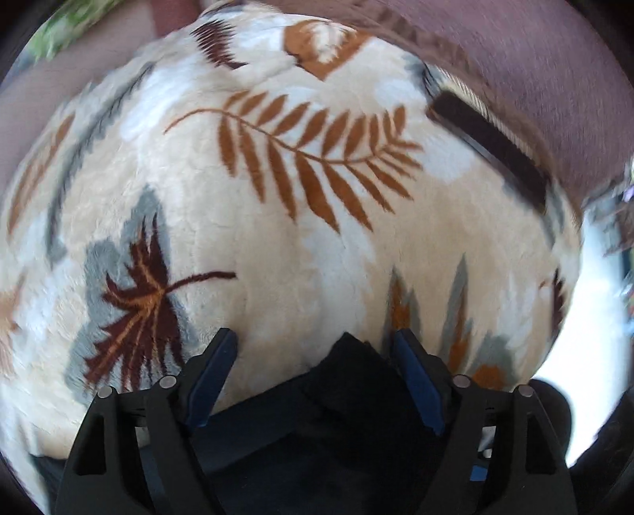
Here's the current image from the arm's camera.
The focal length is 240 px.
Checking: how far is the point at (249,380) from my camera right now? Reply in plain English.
From the lens, the point at (249,380) is about 0.107 meters away.
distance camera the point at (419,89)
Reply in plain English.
The camera is separated from the point at (419,89) by 0.186 meters.
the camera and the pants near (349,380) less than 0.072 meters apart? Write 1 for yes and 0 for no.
0
